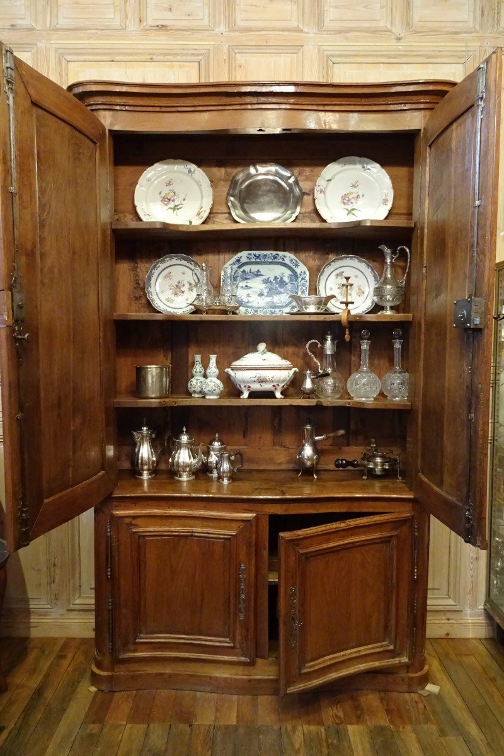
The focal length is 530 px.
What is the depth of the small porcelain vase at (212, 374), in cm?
216.8
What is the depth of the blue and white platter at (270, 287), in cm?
227.0
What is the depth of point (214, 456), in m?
2.168
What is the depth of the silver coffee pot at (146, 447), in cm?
217.6
